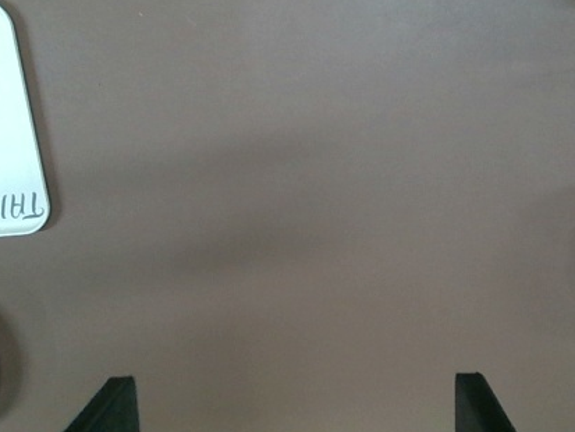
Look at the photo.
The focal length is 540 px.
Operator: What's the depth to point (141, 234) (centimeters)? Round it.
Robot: Approximately 66 centimeters.
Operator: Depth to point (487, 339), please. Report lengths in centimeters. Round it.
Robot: That's 66 centimeters.
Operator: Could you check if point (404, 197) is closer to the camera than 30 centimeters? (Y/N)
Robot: N.
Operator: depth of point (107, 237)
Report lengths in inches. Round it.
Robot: About 26 inches.
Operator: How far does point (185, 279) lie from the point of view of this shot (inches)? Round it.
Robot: It's 26 inches away.
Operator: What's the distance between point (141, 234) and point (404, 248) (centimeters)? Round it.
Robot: 31 centimeters
